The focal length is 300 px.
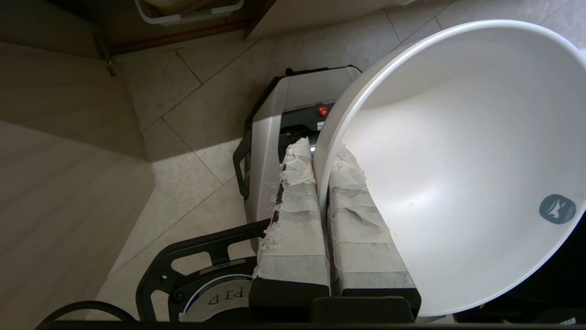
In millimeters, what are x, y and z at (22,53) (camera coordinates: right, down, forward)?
(-398, -166, 439)

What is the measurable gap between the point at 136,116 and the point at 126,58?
17.7 centimetres

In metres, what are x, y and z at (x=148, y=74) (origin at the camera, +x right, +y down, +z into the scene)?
(-0.465, -0.293, 0.951)

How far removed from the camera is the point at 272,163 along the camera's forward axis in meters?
0.88

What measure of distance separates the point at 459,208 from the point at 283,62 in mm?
1003

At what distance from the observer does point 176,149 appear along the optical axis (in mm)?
1024

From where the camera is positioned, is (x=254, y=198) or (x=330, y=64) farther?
(x=330, y=64)

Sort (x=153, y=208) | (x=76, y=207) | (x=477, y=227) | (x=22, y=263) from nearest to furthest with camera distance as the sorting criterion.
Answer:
(x=477, y=227)
(x=22, y=263)
(x=76, y=207)
(x=153, y=208)

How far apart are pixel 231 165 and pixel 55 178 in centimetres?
65.8

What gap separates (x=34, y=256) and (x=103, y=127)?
37.4 centimetres

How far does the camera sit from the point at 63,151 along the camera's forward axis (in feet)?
1.60

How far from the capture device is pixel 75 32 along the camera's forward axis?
2.138ft

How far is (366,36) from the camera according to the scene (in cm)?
111.6

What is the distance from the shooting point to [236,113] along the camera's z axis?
1.05 meters

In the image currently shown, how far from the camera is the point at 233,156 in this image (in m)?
0.91

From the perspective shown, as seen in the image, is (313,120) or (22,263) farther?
(313,120)

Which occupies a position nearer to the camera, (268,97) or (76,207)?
(76,207)

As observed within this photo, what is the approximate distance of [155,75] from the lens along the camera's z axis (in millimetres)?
958

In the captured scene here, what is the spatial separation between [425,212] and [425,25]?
4.069 ft

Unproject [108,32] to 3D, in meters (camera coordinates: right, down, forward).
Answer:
(-0.501, -0.362, 0.807)

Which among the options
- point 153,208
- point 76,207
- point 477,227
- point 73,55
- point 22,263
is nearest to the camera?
point 477,227

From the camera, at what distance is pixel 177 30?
86.5 centimetres

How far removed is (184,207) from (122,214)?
41.5 centimetres
